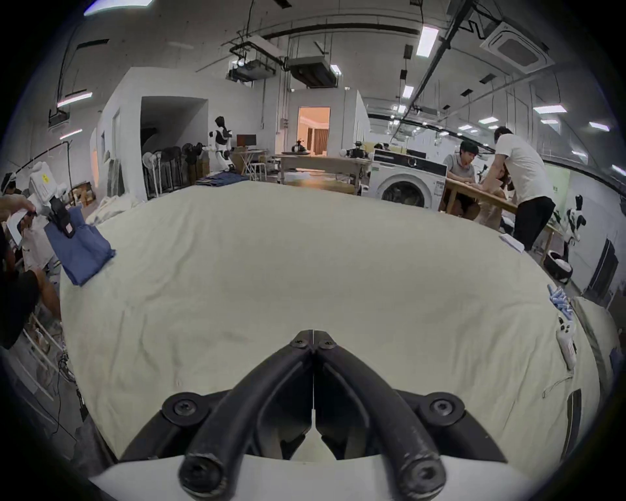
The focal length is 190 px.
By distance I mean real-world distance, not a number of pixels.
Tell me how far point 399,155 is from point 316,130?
19.100ft

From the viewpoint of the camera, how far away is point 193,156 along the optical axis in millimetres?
3496

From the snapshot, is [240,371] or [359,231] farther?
[359,231]

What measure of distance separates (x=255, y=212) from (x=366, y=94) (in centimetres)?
856.6

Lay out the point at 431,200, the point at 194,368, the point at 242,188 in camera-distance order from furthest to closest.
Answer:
the point at 431,200 > the point at 242,188 > the point at 194,368

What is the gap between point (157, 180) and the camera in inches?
116.74

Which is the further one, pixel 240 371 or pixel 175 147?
pixel 175 147

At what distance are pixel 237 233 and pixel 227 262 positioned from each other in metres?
0.129

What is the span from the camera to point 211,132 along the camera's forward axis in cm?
279.1

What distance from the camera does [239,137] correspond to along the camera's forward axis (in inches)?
170.78

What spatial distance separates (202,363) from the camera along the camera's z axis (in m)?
0.160

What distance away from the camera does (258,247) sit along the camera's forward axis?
0.387m

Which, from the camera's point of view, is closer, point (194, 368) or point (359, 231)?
point (194, 368)

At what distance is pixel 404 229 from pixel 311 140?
263.47 inches

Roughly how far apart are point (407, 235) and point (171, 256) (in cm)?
61.4

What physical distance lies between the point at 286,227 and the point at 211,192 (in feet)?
1.918

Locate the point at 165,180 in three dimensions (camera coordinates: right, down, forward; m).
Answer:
(-3.706, -1.766, 3.486)

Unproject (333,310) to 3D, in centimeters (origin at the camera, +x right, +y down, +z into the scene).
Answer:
(2.9, 8.3, 25.1)

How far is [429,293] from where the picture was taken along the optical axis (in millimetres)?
285

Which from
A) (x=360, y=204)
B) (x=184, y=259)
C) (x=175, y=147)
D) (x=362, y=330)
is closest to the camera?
(x=362, y=330)

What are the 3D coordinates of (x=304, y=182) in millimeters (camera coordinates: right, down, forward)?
(-95, -753, 1948)

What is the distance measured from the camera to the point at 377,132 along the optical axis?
252.38 inches

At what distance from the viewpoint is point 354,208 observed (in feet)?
2.312
